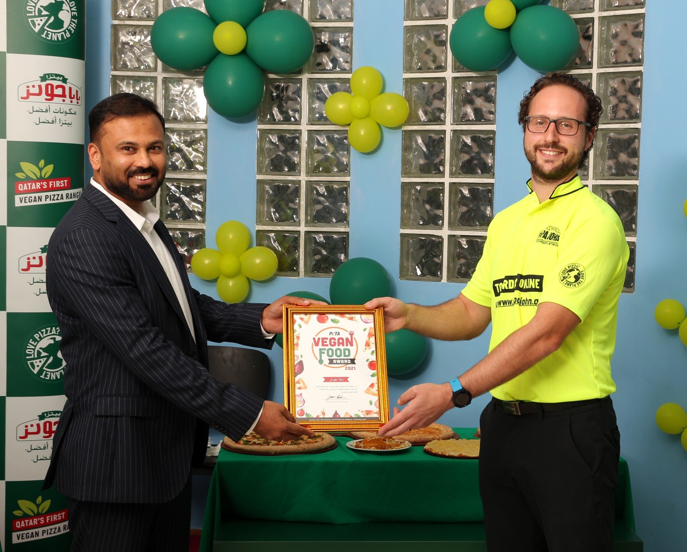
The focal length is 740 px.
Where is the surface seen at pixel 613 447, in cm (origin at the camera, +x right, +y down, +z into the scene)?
(76, 48, 209)

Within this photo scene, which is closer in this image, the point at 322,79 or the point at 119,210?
the point at 119,210

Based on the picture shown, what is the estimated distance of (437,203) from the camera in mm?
4074

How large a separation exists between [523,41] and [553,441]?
2.16 metres

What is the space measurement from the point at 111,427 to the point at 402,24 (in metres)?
2.81

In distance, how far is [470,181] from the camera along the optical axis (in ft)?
13.2

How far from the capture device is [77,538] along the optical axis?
2127 mm

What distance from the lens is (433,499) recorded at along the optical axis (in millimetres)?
3104

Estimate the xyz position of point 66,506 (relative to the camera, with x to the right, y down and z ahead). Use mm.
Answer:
(-1364, 1131, 3658)

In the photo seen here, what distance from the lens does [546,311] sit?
203 centimetres

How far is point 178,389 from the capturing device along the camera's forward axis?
2.09m

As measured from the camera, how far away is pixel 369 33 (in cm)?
404

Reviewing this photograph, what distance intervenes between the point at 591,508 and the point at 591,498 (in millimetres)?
27

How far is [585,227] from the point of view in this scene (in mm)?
2088

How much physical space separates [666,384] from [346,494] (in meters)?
1.79

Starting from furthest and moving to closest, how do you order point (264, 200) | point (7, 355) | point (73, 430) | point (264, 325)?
1. point (264, 200)
2. point (7, 355)
3. point (264, 325)
4. point (73, 430)

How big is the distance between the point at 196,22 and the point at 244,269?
129cm

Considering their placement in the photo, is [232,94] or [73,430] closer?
[73,430]

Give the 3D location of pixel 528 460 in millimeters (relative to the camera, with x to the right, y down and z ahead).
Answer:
(520, 518, 2090)

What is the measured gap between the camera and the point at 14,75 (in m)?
3.45

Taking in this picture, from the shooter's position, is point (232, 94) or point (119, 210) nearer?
point (119, 210)

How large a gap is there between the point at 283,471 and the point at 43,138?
192 cm

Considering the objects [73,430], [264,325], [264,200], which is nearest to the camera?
[73,430]
